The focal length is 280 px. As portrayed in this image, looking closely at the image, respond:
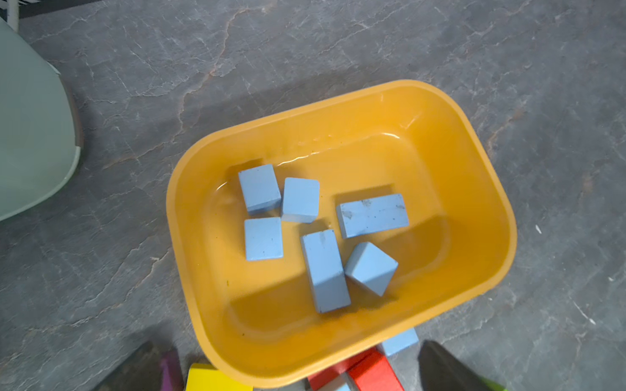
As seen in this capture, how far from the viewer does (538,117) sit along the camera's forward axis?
1.141 feet

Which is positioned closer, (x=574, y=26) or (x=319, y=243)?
(x=319, y=243)

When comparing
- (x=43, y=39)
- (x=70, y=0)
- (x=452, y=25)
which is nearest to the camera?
(x=43, y=39)

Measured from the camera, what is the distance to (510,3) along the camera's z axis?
384mm

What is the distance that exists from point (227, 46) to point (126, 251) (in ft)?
0.704

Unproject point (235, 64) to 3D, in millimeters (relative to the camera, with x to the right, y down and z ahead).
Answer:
(-82, -130, 290)

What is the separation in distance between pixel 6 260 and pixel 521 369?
45.0 cm

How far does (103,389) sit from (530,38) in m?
0.501

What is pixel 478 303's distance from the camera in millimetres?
282

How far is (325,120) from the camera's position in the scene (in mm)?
243

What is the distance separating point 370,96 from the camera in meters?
0.237

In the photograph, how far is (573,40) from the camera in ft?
1.270

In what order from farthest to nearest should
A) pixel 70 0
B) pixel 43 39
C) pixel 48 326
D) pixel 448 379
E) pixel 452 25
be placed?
1. pixel 452 25
2. pixel 70 0
3. pixel 43 39
4. pixel 48 326
5. pixel 448 379

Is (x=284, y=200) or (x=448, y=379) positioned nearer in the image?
(x=448, y=379)

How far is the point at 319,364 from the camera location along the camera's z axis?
0.181m

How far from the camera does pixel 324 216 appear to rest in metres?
0.267

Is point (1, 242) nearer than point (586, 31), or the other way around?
point (1, 242)

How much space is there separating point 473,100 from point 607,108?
173 millimetres

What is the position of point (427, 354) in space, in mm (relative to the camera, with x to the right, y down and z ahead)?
(35, 46, 93)

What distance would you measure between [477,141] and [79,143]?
0.331m

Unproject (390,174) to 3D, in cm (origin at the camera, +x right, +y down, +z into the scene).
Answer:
(7.5, -2.0, 29.0)

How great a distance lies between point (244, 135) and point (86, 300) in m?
0.180

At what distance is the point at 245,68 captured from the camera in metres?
0.291
